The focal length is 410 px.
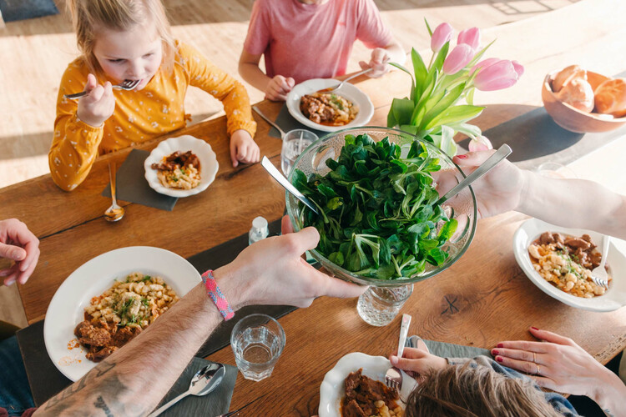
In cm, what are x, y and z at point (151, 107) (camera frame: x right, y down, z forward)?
(-61, -38, 157)

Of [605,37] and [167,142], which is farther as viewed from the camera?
[605,37]

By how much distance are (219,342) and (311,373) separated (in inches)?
8.7

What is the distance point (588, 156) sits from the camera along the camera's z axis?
150cm

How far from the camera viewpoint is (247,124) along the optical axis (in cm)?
141

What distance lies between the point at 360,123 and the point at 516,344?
0.85m

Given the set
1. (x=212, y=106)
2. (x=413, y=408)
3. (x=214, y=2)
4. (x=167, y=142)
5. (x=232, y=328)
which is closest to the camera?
(x=413, y=408)

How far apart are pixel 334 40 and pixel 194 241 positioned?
1.24 metres

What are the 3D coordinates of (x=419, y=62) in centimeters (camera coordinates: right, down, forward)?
(30, -41, 117)

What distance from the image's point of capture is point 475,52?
105cm

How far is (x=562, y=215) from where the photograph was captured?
1161 millimetres

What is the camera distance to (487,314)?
1.07 meters

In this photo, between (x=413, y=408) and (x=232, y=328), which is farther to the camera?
(x=232, y=328)

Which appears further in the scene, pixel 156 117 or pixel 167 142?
pixel 156 117

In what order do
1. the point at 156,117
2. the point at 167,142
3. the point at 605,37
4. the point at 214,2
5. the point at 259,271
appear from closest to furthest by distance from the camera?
the point at 259,271 → the point at 167,142 → the point at 156,117 → the point at 605,37 → the point at 214,2

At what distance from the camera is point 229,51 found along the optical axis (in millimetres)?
3443

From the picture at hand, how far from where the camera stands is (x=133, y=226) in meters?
1.15

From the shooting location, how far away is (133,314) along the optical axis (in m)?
0.95

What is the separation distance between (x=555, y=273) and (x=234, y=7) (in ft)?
12.6

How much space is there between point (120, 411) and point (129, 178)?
716 mm

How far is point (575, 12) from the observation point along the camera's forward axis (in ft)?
7.15

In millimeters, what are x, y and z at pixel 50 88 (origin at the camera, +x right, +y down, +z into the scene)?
(-1889, -862, 2984)

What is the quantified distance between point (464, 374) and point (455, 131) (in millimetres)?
775
